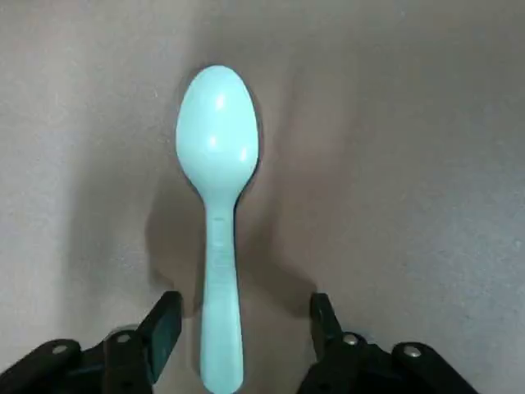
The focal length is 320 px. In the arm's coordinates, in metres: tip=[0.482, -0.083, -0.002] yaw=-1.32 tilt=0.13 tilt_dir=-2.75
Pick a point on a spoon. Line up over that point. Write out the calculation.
Spoon: at (217, 137)
Spot straight below the gripper: (247, 303)
Gap right in the image ≈ -0.009 m
Gap up in the image ≈ 0.081 m
Image right, in the arm's axes = (cos(yaw), sin(yaw)) = (cos(-1.32), sin(-1.32)) = (0.248, -0.969)
Image up, in the arm's axes = (-sin(yaw), cos(yaw)) = (0.969, 0.248)
Move = gap right × image right + gap up × image up = -0.009 × (0.248, -0.969) + 0.081 × (0.969, 0.248) = (0.076, 0.029) m
Goal = tip + move = (0.482, -0.083) + (0.076, 0.029) = (0.558, -0.054) m
Distance to move = √(0.076² + 0.029²) = 0.081 m
Lined up to begin with (within 0.02 m)? 0.081 ≥ 0.02, so no
